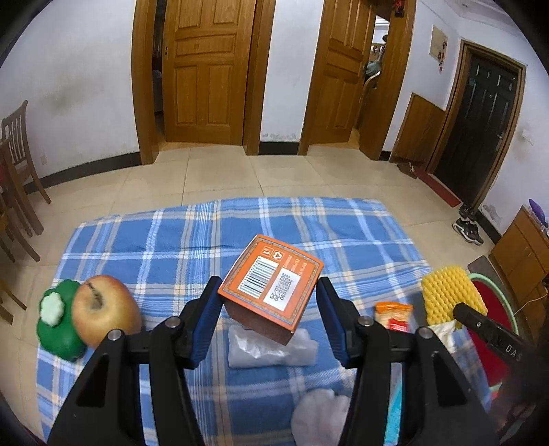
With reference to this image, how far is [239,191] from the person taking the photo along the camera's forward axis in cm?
130.2

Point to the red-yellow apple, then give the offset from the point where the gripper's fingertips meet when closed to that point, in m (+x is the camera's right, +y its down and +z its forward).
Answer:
(102, 308), offset (-0.131, 0.029, -0.016)

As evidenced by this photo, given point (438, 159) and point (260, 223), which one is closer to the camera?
point (260, 223)

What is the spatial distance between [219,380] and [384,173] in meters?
2.121

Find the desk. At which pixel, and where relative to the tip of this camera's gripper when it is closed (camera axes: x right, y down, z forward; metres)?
(164, 247), offset (-0.129, -0.010, 0.100)

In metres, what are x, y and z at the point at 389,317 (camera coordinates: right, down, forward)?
(0.120, 0.093, 0.176)

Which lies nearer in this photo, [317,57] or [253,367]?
[253,367]

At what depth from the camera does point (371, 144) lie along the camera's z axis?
2008 millimetres

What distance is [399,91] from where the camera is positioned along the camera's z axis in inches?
57.68

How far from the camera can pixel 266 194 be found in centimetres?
130.6

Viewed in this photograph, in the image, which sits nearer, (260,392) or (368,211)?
(260,392)

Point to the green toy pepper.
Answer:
(58, 319)

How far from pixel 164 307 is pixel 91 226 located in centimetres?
19.9

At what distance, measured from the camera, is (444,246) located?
113.4 centimetres

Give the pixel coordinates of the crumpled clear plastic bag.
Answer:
(270, 349)

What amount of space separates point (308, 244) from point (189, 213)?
6.48 inches

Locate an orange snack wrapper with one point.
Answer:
[393, 314]

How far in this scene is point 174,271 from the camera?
0.690 feet

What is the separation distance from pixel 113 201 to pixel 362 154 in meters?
2.346

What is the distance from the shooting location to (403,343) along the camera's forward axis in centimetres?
6.3

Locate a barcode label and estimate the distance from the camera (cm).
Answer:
(258, 277), 10.7 cm

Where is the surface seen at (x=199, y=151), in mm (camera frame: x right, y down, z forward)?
(-628, -651, 1663)

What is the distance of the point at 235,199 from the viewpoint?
0.301m
